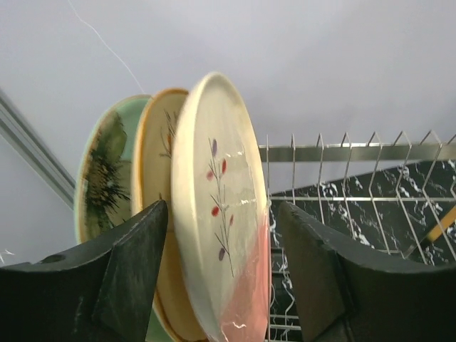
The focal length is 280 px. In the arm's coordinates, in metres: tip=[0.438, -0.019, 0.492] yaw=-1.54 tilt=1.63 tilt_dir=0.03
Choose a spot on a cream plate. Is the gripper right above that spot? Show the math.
Cream plate: at (219, 203)
Spot straight below the gripper: (234, 255)
Error right in the picture ≈ -0.006 m
Error up in the picture ≈ 0.020 m
Picture right, in the arm's axes = (cos(yaw), sin(yaw)) = (cos(-1.54), sin(-1.54)) = (0.031, -1.000)
Picture up, in the arm's axes = (-sin(yaw), cos(yaw)) = (1.000, 0.031)
Move = error right * picture right + error up * picture up = -0.006 * (0.031, -1.000) + 0.020 * (1.000, 0.031) = (0.020, 0.007) m
Goal = tip + move = (0.438, -0.019) + (0.020, 0.007) = (0.458, -0.012) m
Distance to move = sqrt(0.020^2 + 0.007^2) = 0.021 m
Lined up (within 0.02 m)? 0.021 >= 0.02, so no
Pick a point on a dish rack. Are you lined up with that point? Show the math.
Dish rack: at (431, 149)
Spot straight below the gripper: (234, 255)
Error right in the picture ≈ 0.225 m
Error up in the picture ≈ 0.154 m
Picture right, in the arm's axes = (cos(yaw), sin(yaw)) = (cos(-1.54), sin(-1.54)) = (0.031, -1.000)
Picture up, in the arm's axes = (-sin(yaw), cos(yaw)) = (1.000, 0.031)
Move = error right * picture right + error up * picture up = 0.225 * (0.031, -1.000) + 0.154 * (1.000, 0.031) = (0.161, -0.220) m
Goal = tip + move = (0.438, -0.019) + (0.161, -0.220) = (0.599, -0.239) m
Distance to move = sqrt(0.161^2 + (-0.220)^2) = 0.273 m
Lined up (within 0.02 m)? 0.273 >= 0.02, so no
